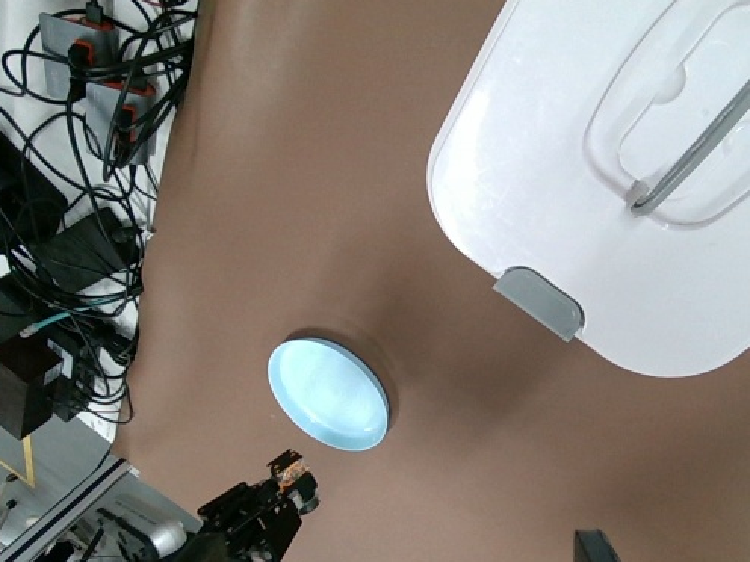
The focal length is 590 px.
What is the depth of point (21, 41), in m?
0.662
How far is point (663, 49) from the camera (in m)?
0.298
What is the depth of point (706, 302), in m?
0.386
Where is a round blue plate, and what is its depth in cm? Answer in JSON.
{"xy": [331, 395], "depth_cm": 76.4}
